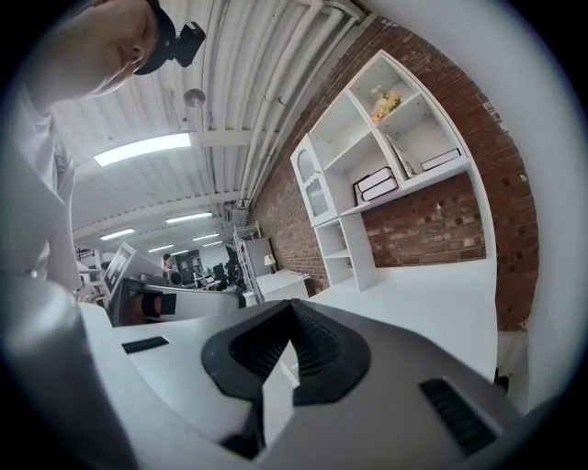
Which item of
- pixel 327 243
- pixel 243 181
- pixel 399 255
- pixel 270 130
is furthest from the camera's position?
pixel 243 181

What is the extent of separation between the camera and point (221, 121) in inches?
58.55

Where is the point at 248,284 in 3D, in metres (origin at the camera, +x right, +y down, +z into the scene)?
(-1.224, 1.382, 3.491)

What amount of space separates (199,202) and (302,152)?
326.6cm

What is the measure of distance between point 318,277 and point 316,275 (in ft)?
0.125

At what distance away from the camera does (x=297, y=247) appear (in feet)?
7.066

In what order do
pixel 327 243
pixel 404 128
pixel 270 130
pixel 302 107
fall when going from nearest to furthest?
1. pixel 404 128
2. pixel 327 243
3. pixel 302 107
4. pixel 270 130

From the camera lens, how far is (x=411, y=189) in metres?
0.535

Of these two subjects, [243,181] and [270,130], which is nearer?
[270,130]

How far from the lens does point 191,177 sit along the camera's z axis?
2374 millimetres

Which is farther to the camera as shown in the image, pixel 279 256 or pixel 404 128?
pixel 279 256

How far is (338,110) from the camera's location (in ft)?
2.320

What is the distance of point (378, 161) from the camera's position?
29.63 inches

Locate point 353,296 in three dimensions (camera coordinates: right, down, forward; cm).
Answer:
(38.1, 41.0, 81.1)

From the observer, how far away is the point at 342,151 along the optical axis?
3.207ft

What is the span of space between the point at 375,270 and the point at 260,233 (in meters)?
3.166

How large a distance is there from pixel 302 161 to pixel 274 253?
95.85 inches

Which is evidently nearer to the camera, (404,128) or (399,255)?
(404,128)

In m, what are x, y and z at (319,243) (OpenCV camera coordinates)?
(0.202, 0.089, 1.105)

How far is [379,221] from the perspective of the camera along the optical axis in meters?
0.924

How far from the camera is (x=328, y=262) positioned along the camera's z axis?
1082 millimetres

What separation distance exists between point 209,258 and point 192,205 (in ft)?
6.840

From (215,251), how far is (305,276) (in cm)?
403.1
